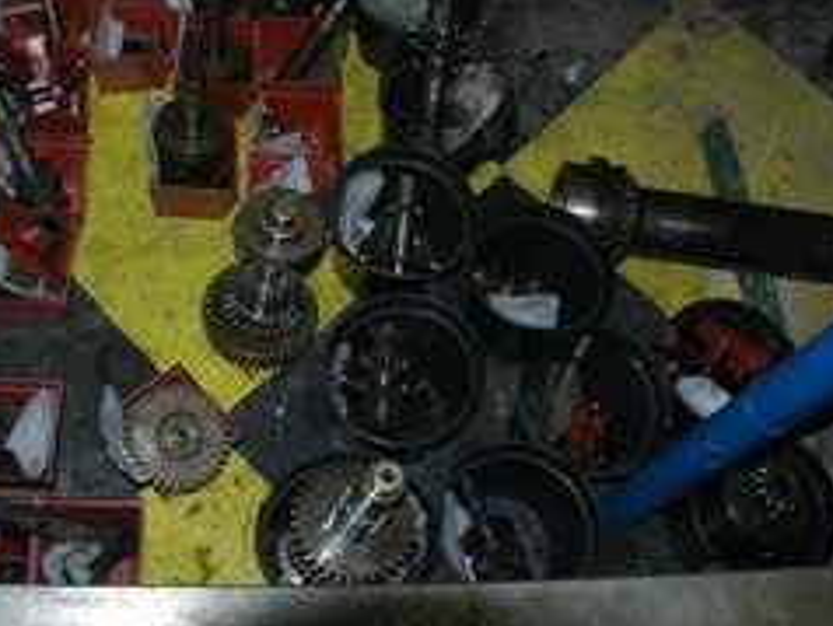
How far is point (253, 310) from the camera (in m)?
1.397
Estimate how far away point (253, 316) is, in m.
1.397
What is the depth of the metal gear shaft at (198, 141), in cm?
144.4
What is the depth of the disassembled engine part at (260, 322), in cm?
144.2
